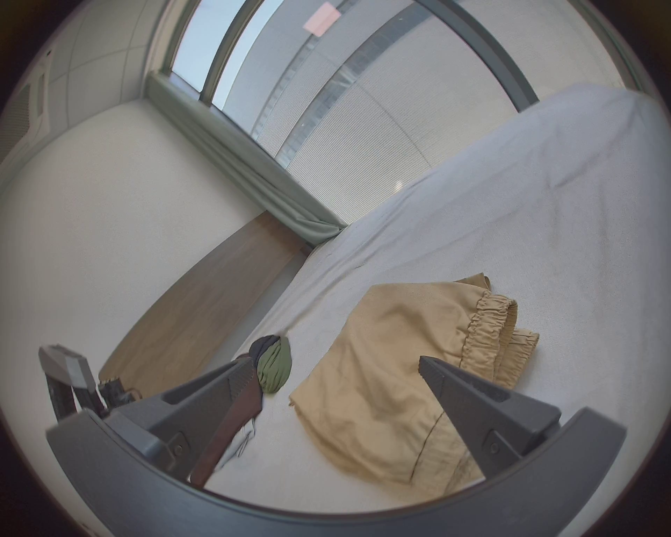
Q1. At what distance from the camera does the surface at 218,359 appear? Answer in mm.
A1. 758 mm.

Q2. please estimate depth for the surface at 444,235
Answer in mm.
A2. 318 mm.

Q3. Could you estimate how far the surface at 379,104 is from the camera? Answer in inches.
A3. 29.5 in.

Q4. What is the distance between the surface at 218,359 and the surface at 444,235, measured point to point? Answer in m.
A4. 1.042 m.

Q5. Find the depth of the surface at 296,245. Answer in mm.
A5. 1317 mm.

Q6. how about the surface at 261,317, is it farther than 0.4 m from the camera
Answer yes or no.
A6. Yes.

